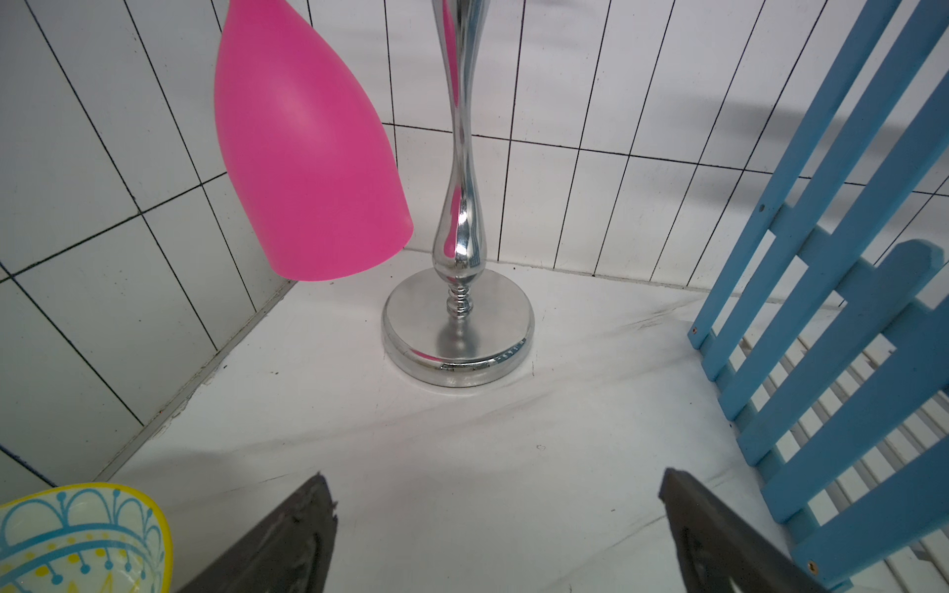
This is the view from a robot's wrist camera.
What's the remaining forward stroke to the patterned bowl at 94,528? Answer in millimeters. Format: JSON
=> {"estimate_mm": 29}
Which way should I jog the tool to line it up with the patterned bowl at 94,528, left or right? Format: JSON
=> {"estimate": "left"}
